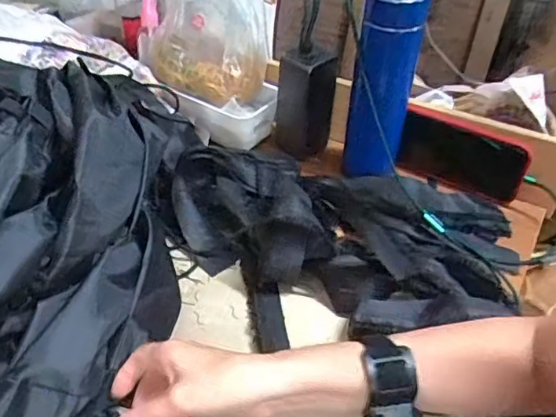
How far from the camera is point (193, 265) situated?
56.9 cm

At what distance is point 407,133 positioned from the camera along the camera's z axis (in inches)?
27.88

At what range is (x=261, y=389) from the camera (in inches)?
14.79

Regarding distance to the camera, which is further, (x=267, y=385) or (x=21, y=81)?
(x=21, y=81)

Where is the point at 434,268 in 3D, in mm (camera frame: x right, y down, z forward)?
(143, 56, 518)

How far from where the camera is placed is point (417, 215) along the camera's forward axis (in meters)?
0.600

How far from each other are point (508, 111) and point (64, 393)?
919 millimetres

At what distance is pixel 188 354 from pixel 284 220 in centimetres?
16.1

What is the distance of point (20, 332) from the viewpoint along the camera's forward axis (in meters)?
0.420

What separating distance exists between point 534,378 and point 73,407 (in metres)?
0.329

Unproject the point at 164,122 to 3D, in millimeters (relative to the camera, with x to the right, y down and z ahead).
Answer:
(-122, -92, 593)

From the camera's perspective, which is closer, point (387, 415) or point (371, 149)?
point (387, 415)

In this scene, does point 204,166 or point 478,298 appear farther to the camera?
point 204,166

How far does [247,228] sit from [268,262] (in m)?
0.070

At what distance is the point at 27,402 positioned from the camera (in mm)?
383

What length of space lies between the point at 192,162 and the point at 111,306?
0.682ft

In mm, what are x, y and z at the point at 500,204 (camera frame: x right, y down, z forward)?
(242, -4, 622)

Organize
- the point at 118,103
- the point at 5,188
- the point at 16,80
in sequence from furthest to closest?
the point at 16,80
the point at 118,103
the point at 5,188

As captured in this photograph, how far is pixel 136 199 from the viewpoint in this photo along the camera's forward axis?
1.596 ft

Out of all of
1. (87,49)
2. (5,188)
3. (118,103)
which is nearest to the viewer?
(5,188)

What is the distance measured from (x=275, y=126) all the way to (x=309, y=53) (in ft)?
0.365

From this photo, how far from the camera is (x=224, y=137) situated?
2.262 feet

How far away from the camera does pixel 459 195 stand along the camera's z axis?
0.631m
